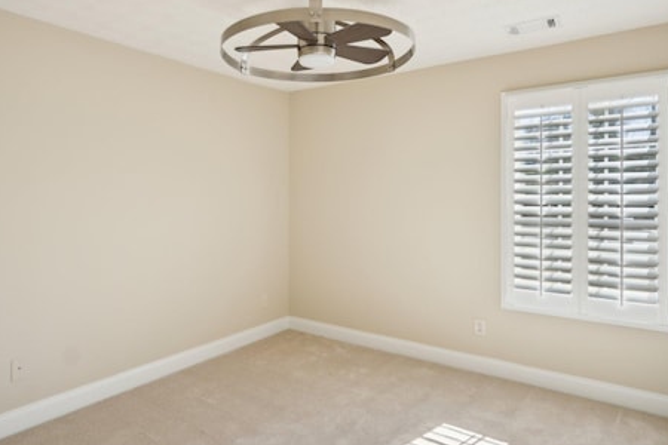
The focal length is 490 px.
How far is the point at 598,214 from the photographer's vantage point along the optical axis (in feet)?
11.2

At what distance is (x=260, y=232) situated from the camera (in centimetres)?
484

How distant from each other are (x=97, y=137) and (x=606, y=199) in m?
3.51

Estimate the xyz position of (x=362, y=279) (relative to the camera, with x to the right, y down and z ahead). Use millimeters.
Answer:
(267, 539, 4706)

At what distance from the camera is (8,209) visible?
111 inches

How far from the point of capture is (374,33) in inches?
91.5

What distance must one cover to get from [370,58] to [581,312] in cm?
234

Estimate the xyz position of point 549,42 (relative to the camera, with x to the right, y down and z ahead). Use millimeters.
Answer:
(1536, -1294, 3556)

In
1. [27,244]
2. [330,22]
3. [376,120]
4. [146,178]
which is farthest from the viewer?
[376,120]

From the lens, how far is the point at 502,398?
3583mm

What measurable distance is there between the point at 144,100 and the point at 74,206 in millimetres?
978

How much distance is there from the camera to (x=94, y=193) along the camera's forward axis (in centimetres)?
331

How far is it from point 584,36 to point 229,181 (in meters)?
3.00

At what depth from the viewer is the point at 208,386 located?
3.65m

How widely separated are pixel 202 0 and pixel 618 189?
2.89 meters

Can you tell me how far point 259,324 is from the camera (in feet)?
15.9

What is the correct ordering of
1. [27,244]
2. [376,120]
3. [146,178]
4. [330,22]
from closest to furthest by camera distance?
[330,22]
[27,244]
[146,178]
[376,120]

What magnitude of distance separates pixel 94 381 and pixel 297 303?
7.37 ft

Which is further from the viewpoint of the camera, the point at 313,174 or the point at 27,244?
the point at 313,174

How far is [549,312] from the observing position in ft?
12.1

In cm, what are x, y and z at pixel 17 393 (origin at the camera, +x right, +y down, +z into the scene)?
(-195, 105, 292)

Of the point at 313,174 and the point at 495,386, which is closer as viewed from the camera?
the point at 495,386

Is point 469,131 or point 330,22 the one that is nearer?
point 330,22
